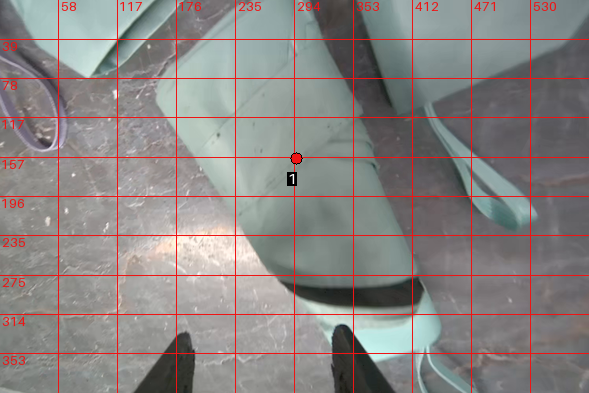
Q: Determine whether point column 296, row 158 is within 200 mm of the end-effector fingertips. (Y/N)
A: Y.
